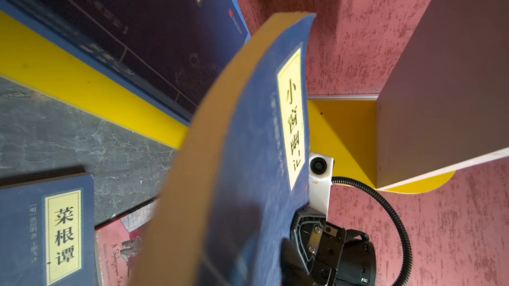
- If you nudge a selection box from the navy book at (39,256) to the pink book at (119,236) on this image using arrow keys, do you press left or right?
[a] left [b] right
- b
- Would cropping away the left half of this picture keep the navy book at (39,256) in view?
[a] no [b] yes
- a
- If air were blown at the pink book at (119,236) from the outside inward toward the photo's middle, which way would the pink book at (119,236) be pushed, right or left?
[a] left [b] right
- b
